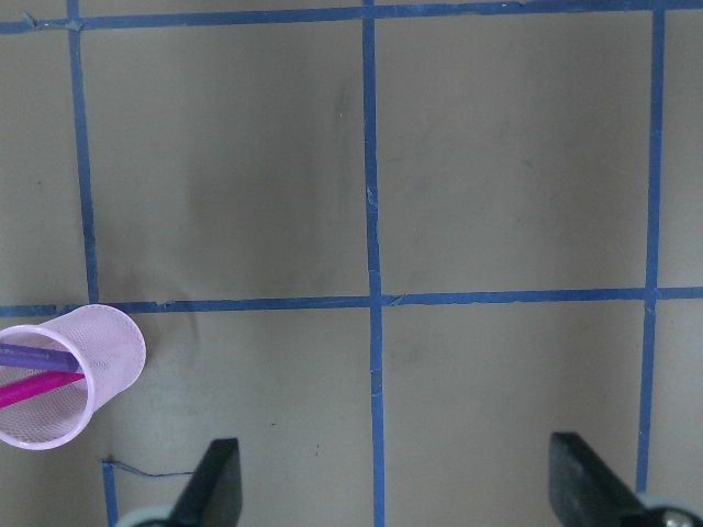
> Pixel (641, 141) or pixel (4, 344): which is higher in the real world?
pixel (4, 344)
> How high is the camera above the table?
0.440 m
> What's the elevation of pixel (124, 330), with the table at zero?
0.020 m
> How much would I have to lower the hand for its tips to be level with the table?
0.288 m
